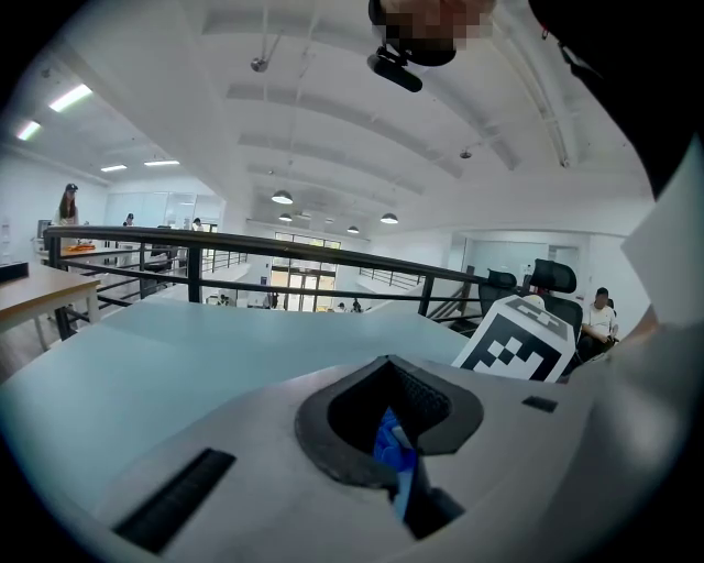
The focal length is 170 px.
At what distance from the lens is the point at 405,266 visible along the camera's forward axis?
1015 mm

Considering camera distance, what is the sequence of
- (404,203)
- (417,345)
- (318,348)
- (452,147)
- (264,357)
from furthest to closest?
(404,203) > (452,147) > (417,345) > (318,348) > (264,357)

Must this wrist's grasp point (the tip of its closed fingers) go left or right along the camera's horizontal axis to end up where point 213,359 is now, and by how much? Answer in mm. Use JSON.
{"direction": "left", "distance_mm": 282}

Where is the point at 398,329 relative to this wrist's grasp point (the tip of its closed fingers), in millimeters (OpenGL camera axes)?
(175, -149, -492)

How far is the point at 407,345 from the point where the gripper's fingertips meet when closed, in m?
0.43

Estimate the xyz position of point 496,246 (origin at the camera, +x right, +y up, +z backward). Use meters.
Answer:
(4.745, 0.966, -4.317)

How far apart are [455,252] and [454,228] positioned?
1.40m

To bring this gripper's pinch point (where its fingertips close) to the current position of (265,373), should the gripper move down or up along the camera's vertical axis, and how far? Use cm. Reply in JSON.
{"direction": "down", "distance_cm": 13.0}

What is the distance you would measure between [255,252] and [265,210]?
21.750ft

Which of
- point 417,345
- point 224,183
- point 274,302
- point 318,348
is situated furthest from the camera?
point 274,302

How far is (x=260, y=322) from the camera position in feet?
1.53

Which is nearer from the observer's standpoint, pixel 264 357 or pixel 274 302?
pixel 264 357

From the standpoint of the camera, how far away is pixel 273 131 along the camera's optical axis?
300.5 centimetres

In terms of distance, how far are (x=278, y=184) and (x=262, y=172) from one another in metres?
0.83

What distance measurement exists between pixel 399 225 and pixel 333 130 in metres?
4.09

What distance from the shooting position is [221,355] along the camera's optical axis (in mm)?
273

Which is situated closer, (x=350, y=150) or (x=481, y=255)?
(x=350, y=150)

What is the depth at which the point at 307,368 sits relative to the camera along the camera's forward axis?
307mm

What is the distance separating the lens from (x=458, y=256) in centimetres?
526.4

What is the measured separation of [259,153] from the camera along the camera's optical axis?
3724 millimetres

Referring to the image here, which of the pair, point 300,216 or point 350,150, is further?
point 300,216

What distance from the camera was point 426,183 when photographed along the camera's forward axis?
15.176ft

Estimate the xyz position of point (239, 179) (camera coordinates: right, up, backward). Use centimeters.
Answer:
(-356.4, 310.2, -426.0)

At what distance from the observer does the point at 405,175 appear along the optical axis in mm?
4490

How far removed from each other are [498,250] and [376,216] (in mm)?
4932

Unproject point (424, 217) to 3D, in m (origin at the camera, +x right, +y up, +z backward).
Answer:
(2.533, 2.056, -5.267)

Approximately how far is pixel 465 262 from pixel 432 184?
2870 millimetres
